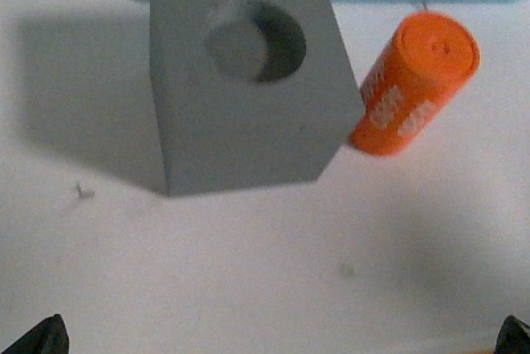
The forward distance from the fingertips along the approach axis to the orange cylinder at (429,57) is 19 cm.
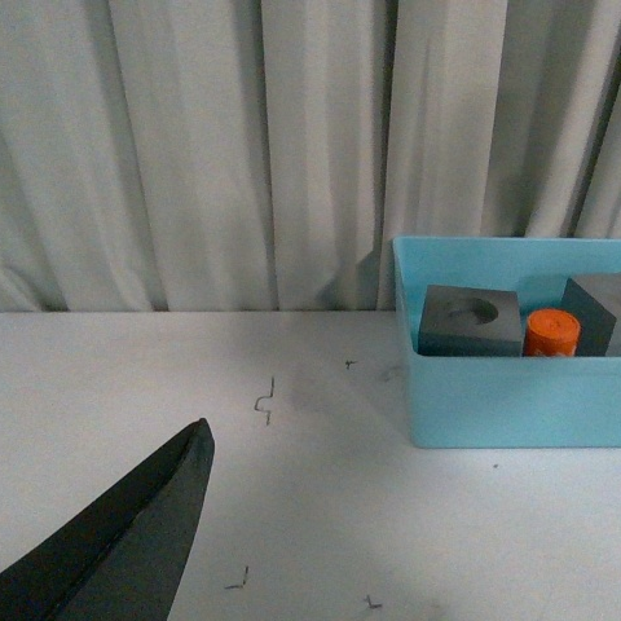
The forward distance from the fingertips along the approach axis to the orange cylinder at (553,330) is 31 cm.
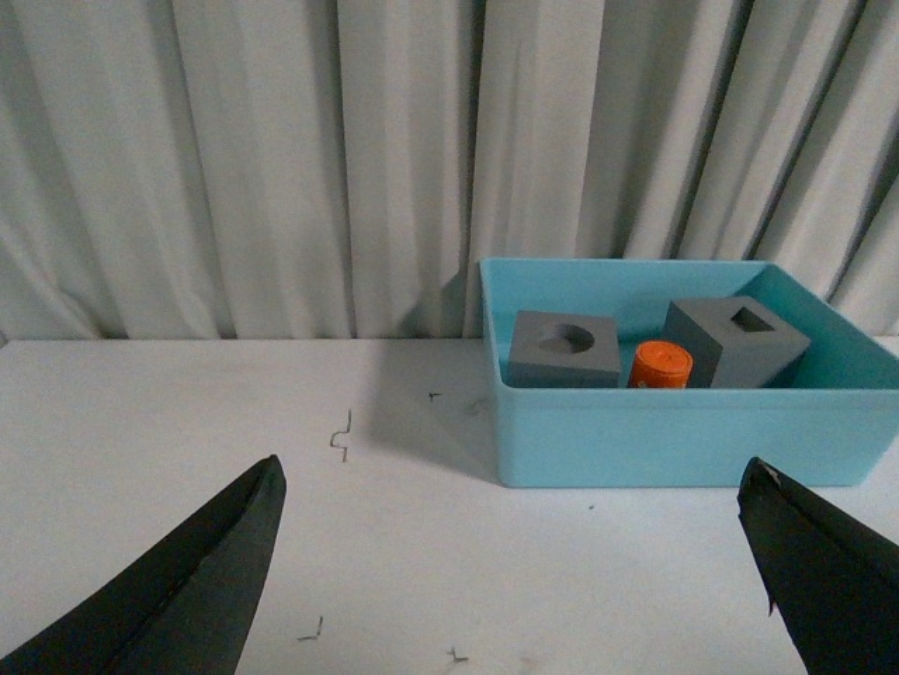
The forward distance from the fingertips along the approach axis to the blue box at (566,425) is 24 cm.
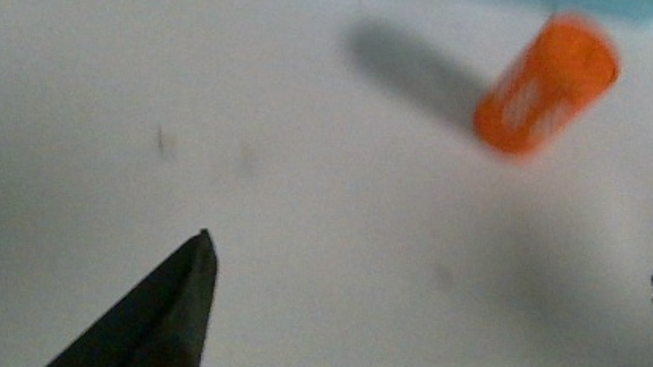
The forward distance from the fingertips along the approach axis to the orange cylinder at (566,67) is 20 cm.
